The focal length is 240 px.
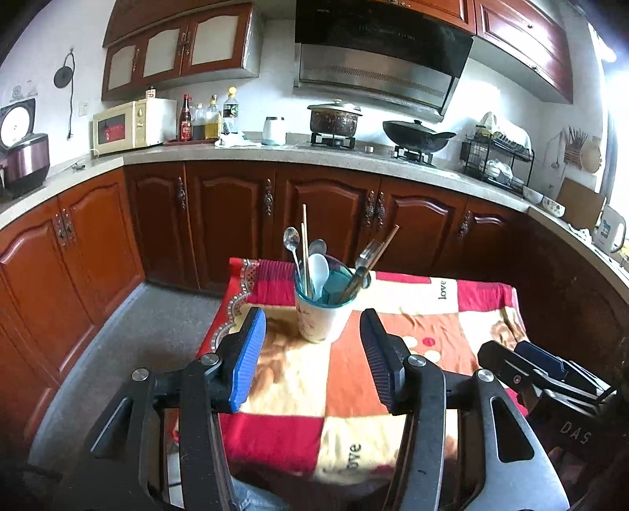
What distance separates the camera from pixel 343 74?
40.01 inches

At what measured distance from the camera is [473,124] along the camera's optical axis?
111.5cm

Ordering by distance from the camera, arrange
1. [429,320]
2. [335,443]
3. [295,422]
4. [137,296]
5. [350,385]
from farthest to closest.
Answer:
[137,296] → [429,320] → [350,385] → [295,422] → [335,443]

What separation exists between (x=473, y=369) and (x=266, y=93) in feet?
5.092

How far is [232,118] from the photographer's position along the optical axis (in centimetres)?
95.9

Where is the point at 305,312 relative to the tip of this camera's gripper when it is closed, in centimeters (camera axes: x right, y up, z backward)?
(-1.0, -6.3, -28.9)

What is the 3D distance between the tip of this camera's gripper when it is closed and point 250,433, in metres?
0.290

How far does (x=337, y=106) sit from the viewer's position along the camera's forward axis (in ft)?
2.834

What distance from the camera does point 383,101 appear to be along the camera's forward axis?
113.9cm

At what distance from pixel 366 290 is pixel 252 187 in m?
0.608

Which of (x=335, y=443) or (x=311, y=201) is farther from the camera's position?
(x=311, y=201)

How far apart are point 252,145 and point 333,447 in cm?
99.6

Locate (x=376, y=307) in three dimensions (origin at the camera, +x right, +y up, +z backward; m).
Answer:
(0.155, -0.120, -0.558)

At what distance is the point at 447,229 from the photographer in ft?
3.044

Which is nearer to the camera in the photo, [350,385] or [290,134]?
[350,385]

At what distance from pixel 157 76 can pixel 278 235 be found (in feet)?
3.862

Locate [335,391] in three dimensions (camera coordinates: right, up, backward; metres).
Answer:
(0.042, -0.229, -0.367)

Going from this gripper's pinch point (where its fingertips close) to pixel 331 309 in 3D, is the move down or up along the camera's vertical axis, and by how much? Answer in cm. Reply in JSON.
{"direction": "down", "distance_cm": 5.4}

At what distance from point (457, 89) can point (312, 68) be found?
892mm

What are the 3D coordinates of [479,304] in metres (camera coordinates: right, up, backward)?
(0.481, -0.134, -0.561)

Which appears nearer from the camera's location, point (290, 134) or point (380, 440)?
point (380, 440)

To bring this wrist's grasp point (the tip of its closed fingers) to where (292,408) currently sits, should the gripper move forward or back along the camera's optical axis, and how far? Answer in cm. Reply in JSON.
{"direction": "forward", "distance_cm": 20.1}

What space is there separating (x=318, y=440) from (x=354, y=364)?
167 mm

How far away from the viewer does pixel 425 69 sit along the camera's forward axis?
885 mm

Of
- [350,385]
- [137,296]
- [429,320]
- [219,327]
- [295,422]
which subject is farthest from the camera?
[137,296]

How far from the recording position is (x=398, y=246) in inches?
38.92

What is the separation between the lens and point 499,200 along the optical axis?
81.1cm
